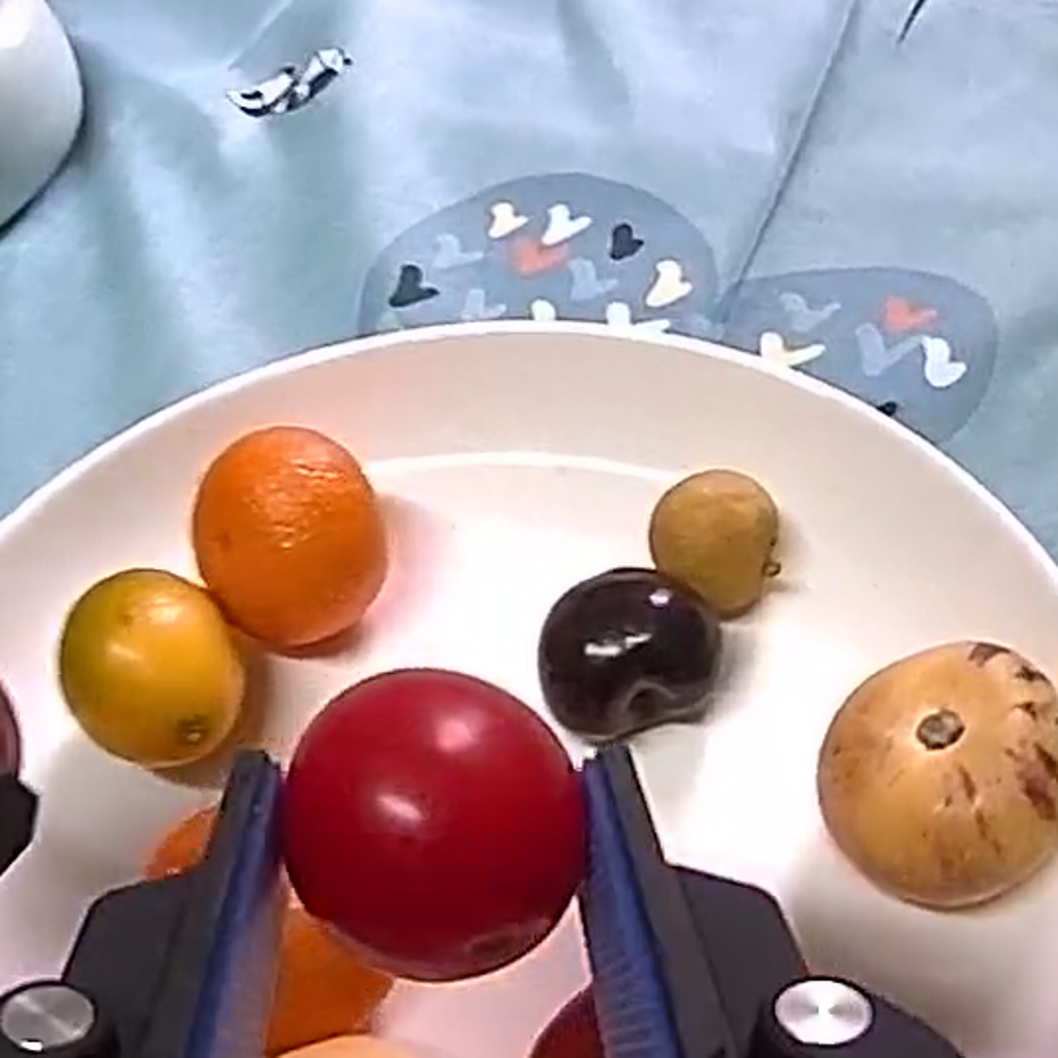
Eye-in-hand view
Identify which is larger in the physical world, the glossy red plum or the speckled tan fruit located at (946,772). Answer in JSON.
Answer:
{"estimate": "speckled tan fruit"}
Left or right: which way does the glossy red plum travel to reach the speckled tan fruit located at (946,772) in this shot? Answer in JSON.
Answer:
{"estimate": "right"}
